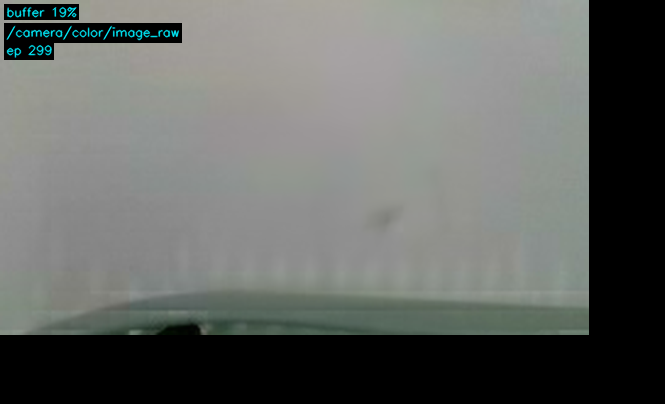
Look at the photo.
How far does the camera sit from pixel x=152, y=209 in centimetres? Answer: 18.5
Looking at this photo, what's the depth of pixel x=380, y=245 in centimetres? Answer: 18.7
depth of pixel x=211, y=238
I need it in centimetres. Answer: 18.5
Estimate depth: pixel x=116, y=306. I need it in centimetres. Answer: 18.6
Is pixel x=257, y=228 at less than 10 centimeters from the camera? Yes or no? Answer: no
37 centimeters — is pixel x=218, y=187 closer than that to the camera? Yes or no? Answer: yes
